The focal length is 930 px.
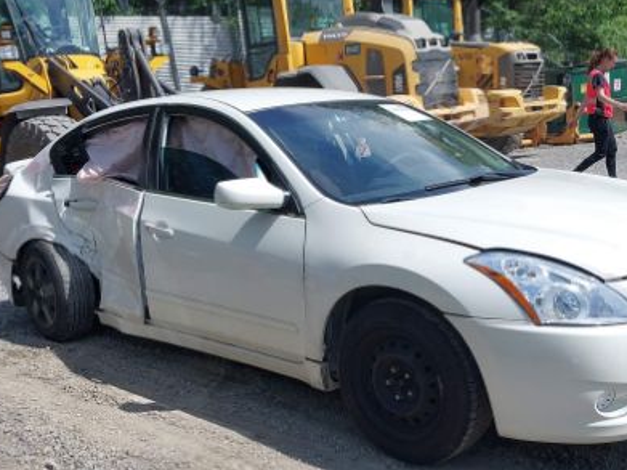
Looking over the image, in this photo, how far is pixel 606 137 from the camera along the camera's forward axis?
35.0ft

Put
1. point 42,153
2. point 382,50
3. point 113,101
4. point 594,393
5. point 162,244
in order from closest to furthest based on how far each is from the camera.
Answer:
point 594,393
point 162,244
point 42,153
point 113,101
point 382,50

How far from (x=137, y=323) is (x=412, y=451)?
207 cm

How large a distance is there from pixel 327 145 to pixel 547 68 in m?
20.6

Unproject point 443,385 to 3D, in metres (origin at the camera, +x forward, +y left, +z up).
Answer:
(3.81, -0.53, -0.62)

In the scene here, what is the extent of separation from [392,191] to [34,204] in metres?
2.77

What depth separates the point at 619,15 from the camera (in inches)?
1029

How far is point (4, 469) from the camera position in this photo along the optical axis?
14.1 ft

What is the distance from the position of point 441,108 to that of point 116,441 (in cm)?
1037

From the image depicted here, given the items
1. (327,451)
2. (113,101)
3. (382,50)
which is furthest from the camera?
(382,50)

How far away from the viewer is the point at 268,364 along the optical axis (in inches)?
183

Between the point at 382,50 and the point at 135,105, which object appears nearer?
the point at 135,105

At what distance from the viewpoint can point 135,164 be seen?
5.50 metres

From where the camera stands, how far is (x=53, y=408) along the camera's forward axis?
499 cm

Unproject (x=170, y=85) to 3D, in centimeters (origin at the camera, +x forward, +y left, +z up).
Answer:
(1224, 185, 193)

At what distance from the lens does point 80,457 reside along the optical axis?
14.3ft

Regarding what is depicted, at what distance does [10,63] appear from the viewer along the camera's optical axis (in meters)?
10.9

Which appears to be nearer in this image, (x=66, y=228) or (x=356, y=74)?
(x=66, y=228)

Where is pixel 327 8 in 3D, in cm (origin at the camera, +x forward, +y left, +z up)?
(1455, -23, 349)

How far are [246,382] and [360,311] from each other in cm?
131

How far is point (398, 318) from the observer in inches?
155

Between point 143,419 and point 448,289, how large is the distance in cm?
188

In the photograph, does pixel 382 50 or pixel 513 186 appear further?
pixel 382 50
